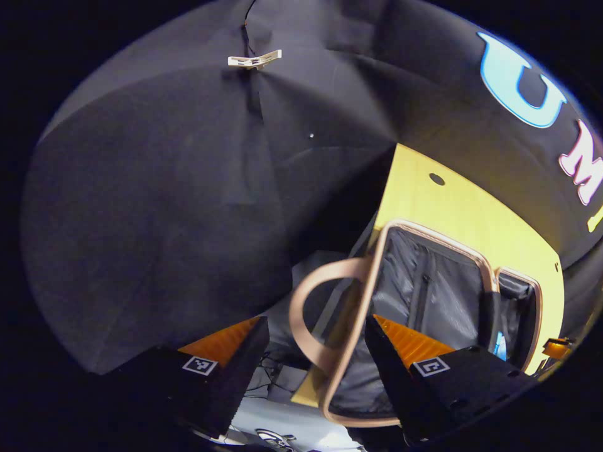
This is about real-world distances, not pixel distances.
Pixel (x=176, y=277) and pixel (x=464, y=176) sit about 922 millimetres from each other.
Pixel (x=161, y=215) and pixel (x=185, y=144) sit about 148 millimetres from each other.
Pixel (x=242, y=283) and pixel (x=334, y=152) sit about 541 millimetres from each other.
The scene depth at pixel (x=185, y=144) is 267 millimetres.
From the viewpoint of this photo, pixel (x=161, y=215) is 310 millimetres away.
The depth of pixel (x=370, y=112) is 468 millimetres.
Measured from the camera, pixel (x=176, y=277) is 404 millimetres away.
